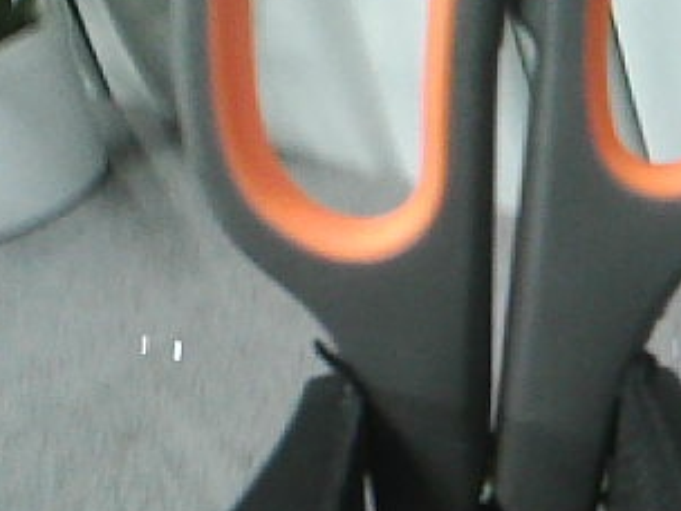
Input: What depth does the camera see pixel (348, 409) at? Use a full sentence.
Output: Pixel (348, 409) appears at a camera distance of 10.6 centimetres.
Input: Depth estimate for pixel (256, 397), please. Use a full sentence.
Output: The z-distance from the camera to pixel (256, 397) is 56.6 centimetres.
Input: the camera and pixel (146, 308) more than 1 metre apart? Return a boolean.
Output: false
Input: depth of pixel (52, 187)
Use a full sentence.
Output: The depth of pixel (52, 187) is 84.4 centimetres.
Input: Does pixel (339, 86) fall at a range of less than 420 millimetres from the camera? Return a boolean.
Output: false
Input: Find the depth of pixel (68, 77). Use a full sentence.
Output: The camera sees pixel (68, 77) at a depth of 83.7 centimetres.
